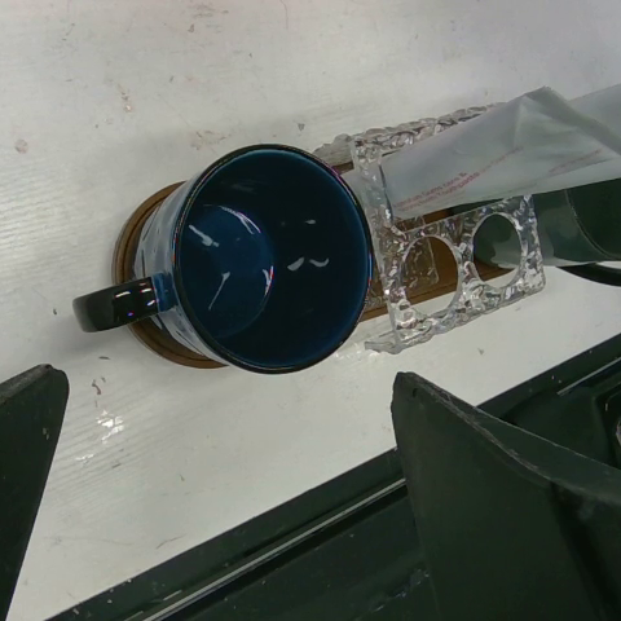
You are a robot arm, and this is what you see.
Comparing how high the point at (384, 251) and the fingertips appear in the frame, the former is higher.
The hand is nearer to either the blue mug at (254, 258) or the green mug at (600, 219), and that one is the blue mug.
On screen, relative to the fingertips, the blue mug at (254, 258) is higher.
